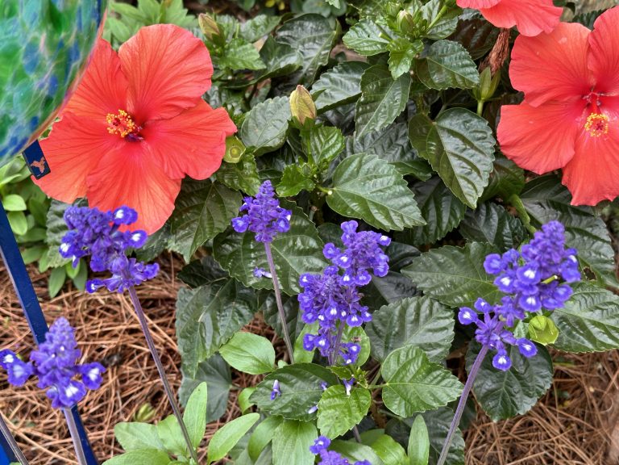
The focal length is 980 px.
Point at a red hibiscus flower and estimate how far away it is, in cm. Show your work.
Position in the image: (139, 126)
Edges: (69, 202), (198, 39)
Apparent span = √((198 − 69)² + (202 − 39)²) = 208 px
Real span ≈ 14.8 cm
Distance from the camera = focal length × real span ÷ apparent span = 980 × 14.8 ÷ 208 = 69.7 cm
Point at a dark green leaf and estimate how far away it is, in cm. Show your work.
Position in the image: (284, 253)
Edges: (218, 261), (321, 248)
Apparent span = √((321 − 218)² + (261 − 248)²) = 104 px
Real span ≈ 7.9 cm
Distance from the camera = focal length × real span ÷ apparent span = 980 × 7.9 ÷ 104 = 74.4 cm
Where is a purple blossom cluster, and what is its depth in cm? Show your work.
Position in the image: (524, 291)
Edges: (485, 345), (564, 229)
Apparent span = √((564 − 485)² + (345 − 229)²) = 140 px
Real span ≈ 7.4 cm
Distance from the camera = focal length × real span ÷ apparent span = 980 × 7.4 ÷ 140 = 51.8 cm
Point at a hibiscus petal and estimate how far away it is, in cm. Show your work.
Position in the image: (164, 71)
Edges: (143, 123), (180, 27)
Apparent span = √((180 − 143)² + (123 − 27)²) = 103 px
Real span ≈ 7.4 cm
Distance from the camera = focal length × real span ÷ apparent span = 980 × 7.4 ÷ 103 = 70.4 cm
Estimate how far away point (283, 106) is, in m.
0.751
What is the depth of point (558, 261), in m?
0.503
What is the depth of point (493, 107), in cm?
78.6
